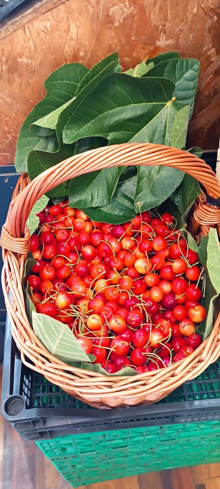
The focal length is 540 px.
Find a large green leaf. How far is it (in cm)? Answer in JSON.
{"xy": [118, 108], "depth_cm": 73.1}
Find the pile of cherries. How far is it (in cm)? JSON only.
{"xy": [119, 286], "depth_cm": 76.2}
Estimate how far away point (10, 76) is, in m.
0.831
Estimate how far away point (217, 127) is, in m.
0.948
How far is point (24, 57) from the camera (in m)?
0.807
